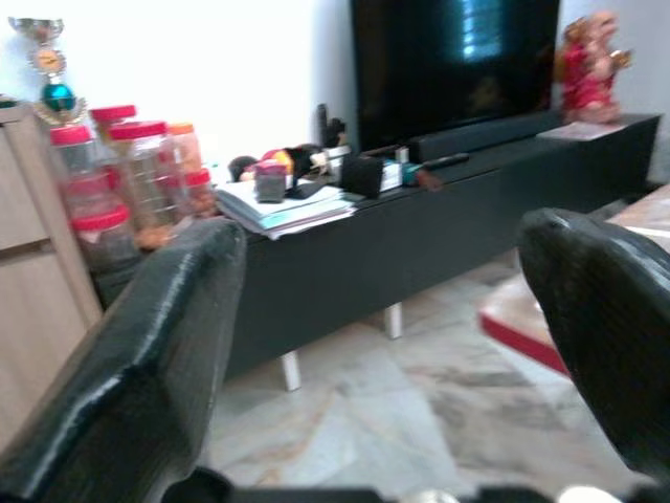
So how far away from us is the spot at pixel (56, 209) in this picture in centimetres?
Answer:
Maybe 58.9 cm.
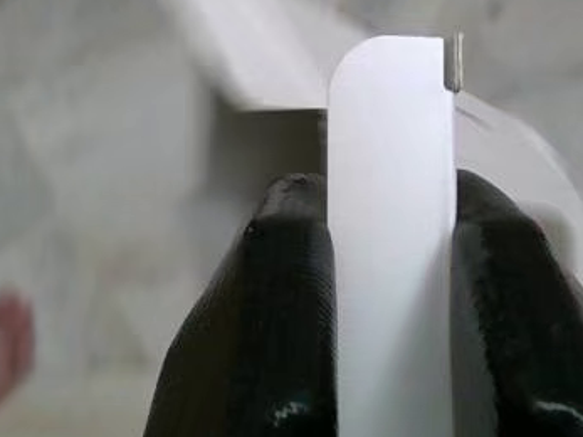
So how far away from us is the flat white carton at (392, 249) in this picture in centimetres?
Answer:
Maybe 8.3 cm.
